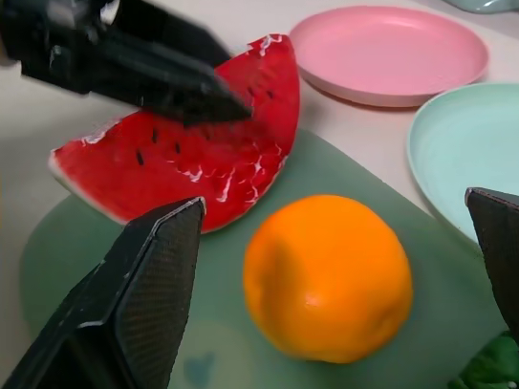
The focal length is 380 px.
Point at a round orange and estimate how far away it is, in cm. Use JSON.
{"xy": [328, 277], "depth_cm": 14.6}
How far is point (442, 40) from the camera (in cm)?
40.7
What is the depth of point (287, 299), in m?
0.145
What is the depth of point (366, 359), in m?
0.168
